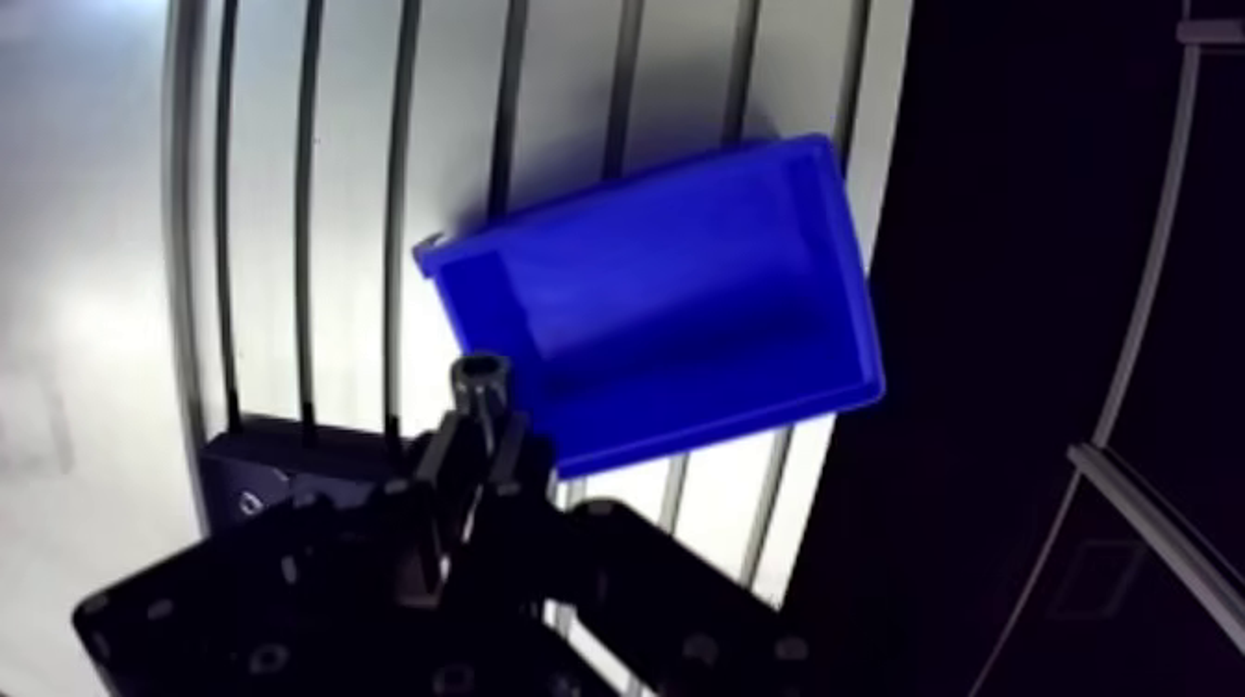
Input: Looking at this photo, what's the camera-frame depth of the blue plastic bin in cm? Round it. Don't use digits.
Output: Thirty-three centimetres.
